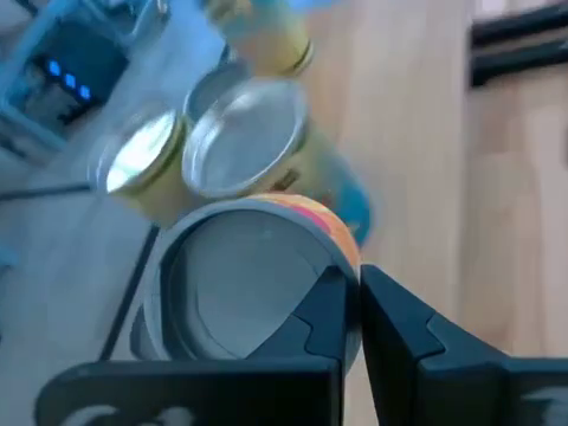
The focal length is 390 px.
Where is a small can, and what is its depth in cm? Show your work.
Position in the image: (137, 165)
Opposite edges: (129, 205), (182, 117)
Span in the image = √((182 − 129)² + (205 − 117)²) = 103 px
Real span ≈ 6.0 cm
Distance from the camera = focal length × real span ÷ span in the image = 390 × 6.0 ÷ 103 = 22.7 cm
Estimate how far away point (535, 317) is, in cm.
30.7
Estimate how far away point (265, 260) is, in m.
0.117
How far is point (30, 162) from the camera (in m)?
3.011
